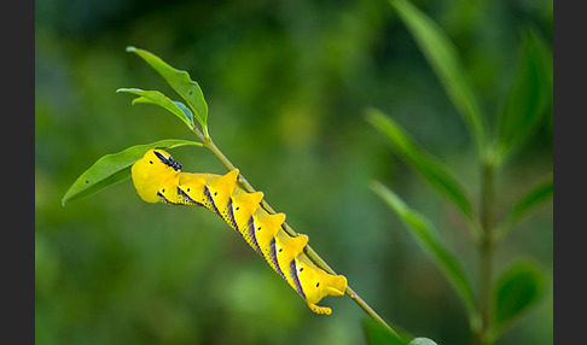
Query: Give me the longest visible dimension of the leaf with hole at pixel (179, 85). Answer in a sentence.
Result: It measures roughly 1.7 inches.
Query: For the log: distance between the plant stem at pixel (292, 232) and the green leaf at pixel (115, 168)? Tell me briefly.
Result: approx 3.1 inches
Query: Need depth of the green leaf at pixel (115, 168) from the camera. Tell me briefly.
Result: Looks like 14.6 inches.
